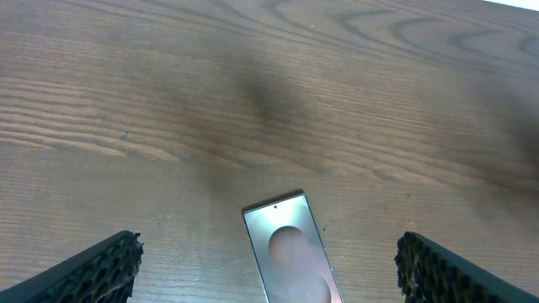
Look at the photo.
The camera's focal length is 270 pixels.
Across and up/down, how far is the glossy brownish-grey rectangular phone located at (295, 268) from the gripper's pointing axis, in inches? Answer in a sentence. Move the gripper 1.0 in to the right and 6.6 in down.
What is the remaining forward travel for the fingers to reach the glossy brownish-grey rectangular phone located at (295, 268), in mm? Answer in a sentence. To be level with the glossy brownish-grey rectangular phone located at (295, 268), the gripper must still advance 136 mm.
